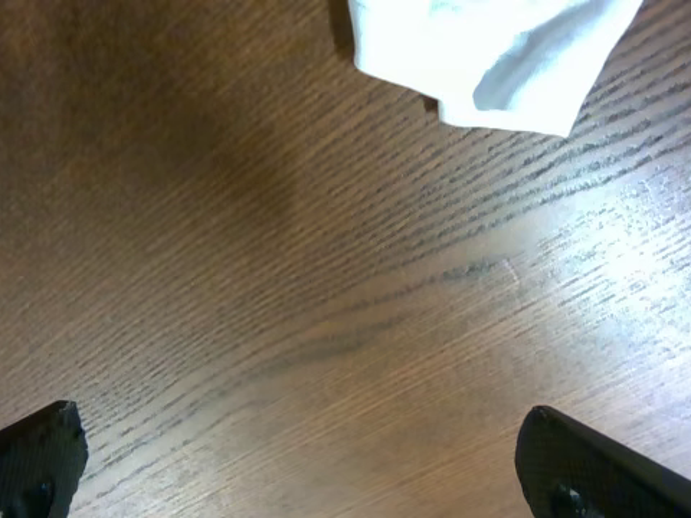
Q: Tell me how far into the scene point (539, 287) sits, measured from the camera.
(1) 16.6 centimeters
(2) 9.3 centimeters
A: 1
Q: Tell me if point (611, 161) is nearer to the camera than 30 centimeters.
(1) Yes
(2) No
A: 1
Q: Point (471, 117) vs point (681, 220): is the first one nearer the camera?
(1) No
(2) Yes
A: 2
Q: Which has the larger distance to the camera, point (474, 94) or point (51, 481)?
(1) point (474, 94)
(2) point (51, 481)
A: 1
Q: How far off is point (115, 397) from whoever took this picture?
(1) 8.0 centimeters
(2) 17.3 centimeters
A: 2
